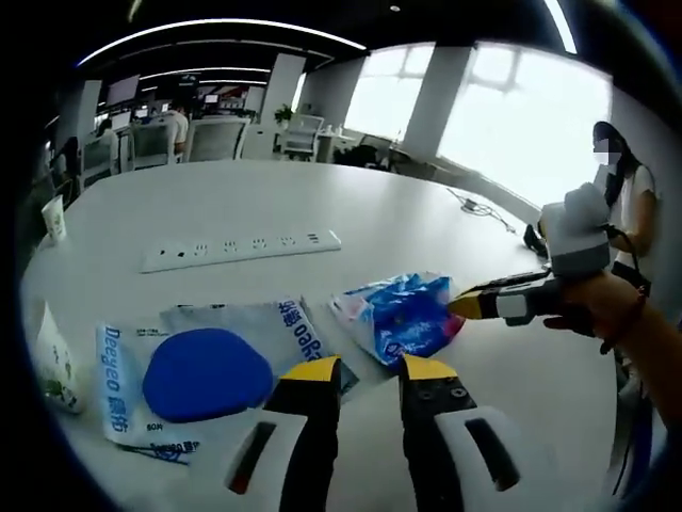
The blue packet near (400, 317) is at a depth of 215 millimeters.
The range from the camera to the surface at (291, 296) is 230 millimeters.
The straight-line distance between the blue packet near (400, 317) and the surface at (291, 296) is 115 millimeters.
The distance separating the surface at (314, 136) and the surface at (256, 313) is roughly 3082 millimeters.
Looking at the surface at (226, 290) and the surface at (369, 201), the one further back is the surface at (369, 201).
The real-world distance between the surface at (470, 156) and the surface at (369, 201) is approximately 2076 millimeters.
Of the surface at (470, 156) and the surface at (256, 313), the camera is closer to the surface at (256, 313).
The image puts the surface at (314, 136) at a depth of 2653 millimeters.
